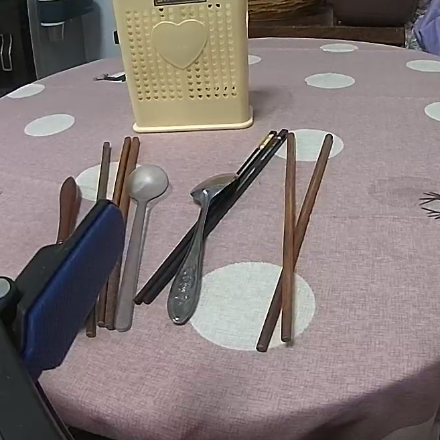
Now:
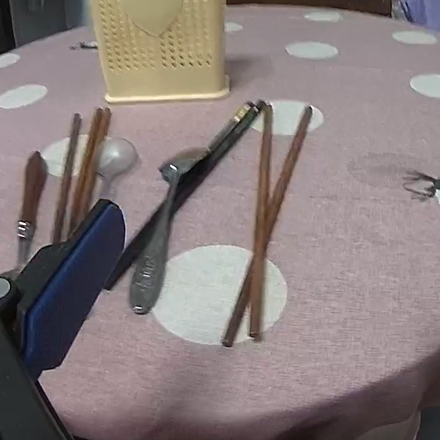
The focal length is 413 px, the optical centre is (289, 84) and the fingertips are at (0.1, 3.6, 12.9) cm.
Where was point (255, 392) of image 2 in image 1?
[288, 391]
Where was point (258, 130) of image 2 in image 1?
[282, 157]
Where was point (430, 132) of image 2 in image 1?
out of view
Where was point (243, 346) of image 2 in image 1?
[276, 351]
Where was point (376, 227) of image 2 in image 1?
[395, 243]
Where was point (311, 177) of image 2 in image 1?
[334, 199]
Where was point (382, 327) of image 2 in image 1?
[403, 331]
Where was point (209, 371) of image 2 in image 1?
[246, 374]
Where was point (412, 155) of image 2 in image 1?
[428, 178]
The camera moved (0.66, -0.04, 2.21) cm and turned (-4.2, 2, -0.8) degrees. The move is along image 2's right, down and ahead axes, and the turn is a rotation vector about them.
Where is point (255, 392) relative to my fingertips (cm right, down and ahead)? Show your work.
In image 1: (288, 391)
Lens distortion: significant, but it mostly cancels in the depth
With the camera's turn undone = (288, 391) rotated by (4.2, -2, 0.8) degrees = (270, 346)
Disparity in y = 346 - 392 = -46 px
Pixels from centre = 346 - 84 = 262 px
Depth = (focal length * move down - pixels from centre * move ahead) / disparity = (413 * (-0.04) - 262 * 2.21) / (-46) = (-16.52 - 579.02) / (-46) = -595.54 / (-46) = 12.9 cm
Right of the camera ≈ -1.3 cm
Down from the camera ≈ 12.1 cm
From the fingertips = (right, down, depth) - fingertips = (-1.3, 12.1, 12.9) - (0.1, 3.6, 12.9) = (-1.4, 8.5, 0.0) cm
If I closed now, would that point be between the fingertips? no
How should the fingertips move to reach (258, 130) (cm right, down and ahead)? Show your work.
In image 1: (282, 157)
Lens distortion: small
With the camera's turn undone = (282, 157) rotated by (4.2, -2, 0.8) degrees = (267, 126)
Disparity in x = 267 - 258 = 9 px, too small to triangulate
Depth by eye ≈ 35.1 cm
Right of the camera = (x - centre x) * depth / focal length = (258 - 289) * 35.1 / 413 = -2.6 cm
Down from the camera = (y - centre y) * depth / focal length = (130 - 84) * 35.1 / 413 = 3.9 cm
From the fingertips = (right, down, depth) - fingertips = (-2.6, 3.9, 35.1) - (0.1, 3.6, 12.9) = (-2.7, 0.3, 22.2) cm
If I closed now, would that point be between the fingertips? no
